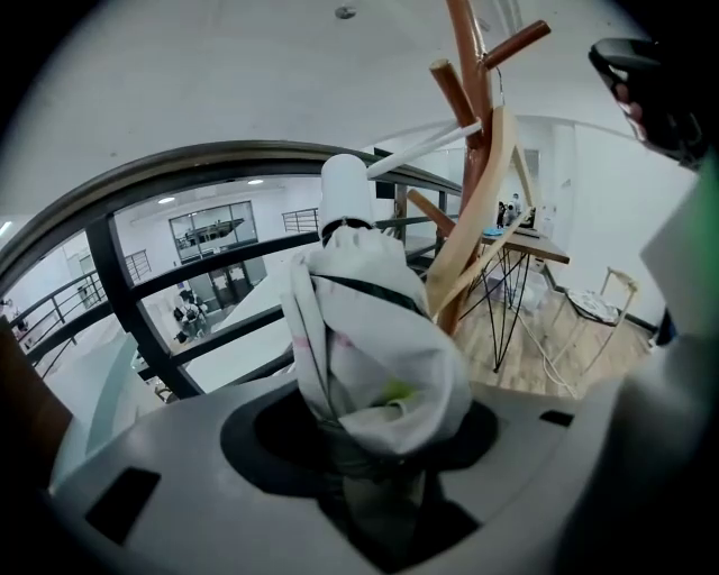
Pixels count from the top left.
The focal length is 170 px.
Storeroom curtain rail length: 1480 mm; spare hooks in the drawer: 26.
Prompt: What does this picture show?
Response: A wide-angle view shows a gripper with light fabric near a wooden coat stand, beside a railing in a white indoor space.

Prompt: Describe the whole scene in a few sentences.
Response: A bunched-up pale cloth is held in front of the camera, next to a wooden coat stand with a hanger on it. Behind them, a dark metal railing overlooks a lower area of a bright white building. To the right there are a table with thin dark legs and a chair on a wood-look floor.

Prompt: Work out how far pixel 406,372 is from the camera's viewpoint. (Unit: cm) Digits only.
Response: 6.8

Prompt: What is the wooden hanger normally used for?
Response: Hanging up clothes

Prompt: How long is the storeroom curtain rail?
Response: 1480 mm

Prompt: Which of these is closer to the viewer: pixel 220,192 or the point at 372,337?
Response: point at 372,337

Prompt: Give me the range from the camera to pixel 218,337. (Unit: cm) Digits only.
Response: 33.8

